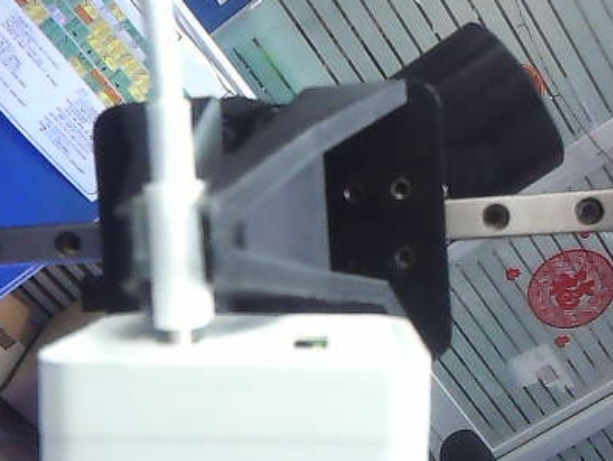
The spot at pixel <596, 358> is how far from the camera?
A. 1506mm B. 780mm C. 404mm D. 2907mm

D.

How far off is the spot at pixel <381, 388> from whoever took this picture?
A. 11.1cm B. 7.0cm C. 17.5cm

B.

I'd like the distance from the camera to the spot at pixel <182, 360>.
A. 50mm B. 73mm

B.

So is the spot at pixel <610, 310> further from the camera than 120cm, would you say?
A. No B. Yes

B.

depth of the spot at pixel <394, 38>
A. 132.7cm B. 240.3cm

B.

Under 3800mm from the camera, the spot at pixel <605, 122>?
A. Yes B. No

A.

